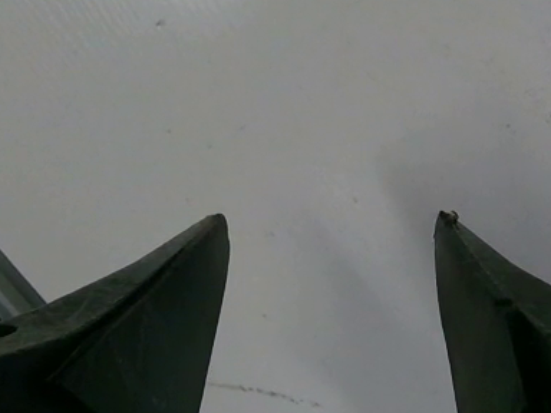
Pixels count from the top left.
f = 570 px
1. What's the distance from my viewpoint to the spot at pixel column 267, row 72, in millimetres? Leave out the unit.
228
2. Compute the depth of the spot at pixel column 520, row 115 in camera coordinates. In millimetres, please. Leave out the unit.
210
3. What's the distance to the spot at pixel column 207, row 250 from the camera position, in millimetres? Leave out the unit.
133
4. What's the distance between the spot at pixel column 267, row 72 and the spot at pixel column 520, row 115, in millimetres? Leave out the unit.
103
